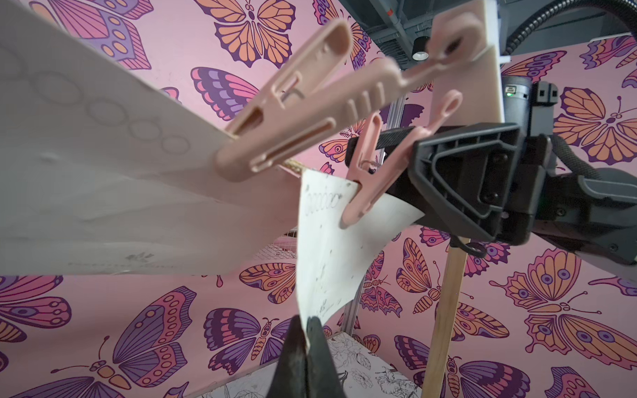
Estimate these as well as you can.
Query: How far does pixel (x=311, y=25) lie from the point of view of this shot?
Result: approximately 575 mm
Query: Is pixel (x=414, y=167) less than 300 mm from the camera? Return a boolean.
Result: true
Query: Report the depth value at pixel (x=291, y=374).
Result: approximately 65 mm
Query: Does the camera see pixel (x=581, y=382) from a shorter distance than pixel (x=498, y=211)? Return a boolean.
Result: false
